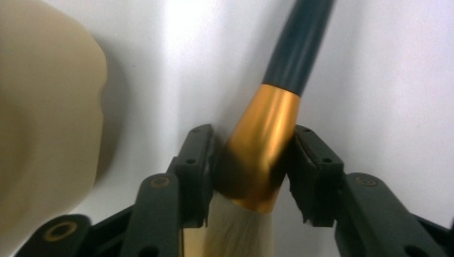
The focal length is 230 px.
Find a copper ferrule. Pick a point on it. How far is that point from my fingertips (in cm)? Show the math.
Where the fingertips would meet: pixel (247, 143), depth ~ 11.4 cm
Copper ferrule: pixel (246, 179), depth ~ 7.8 cm
Forward = object depth - fingertip depth = 7.8 - 11.4 = -3.6 cm
Right of the fingertips ~ -0.3 cm
Down from the fingertips ~ 1.0 cm
Total distance = sqrt(forward**2 + right**2 + down**2) = sqrt((-3.6)**2 + (-0.3)**2 + 1.0**2) = 3.7 cm
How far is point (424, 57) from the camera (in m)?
0.10
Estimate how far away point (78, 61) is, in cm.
8.1
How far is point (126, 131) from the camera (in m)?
0.11
